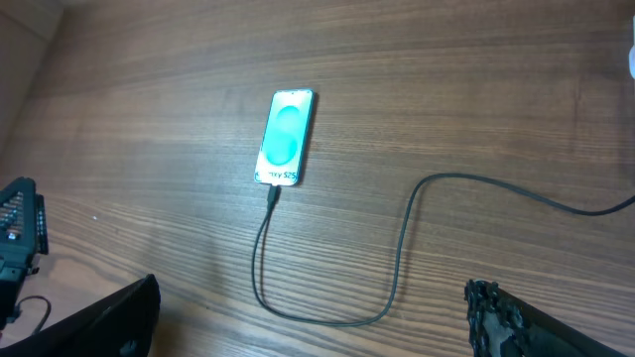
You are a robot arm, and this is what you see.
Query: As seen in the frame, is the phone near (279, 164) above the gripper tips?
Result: yes
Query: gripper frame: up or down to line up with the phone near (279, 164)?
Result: down
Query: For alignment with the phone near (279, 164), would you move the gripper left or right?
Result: left
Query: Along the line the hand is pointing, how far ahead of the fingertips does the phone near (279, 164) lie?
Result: 35.0 centimeters
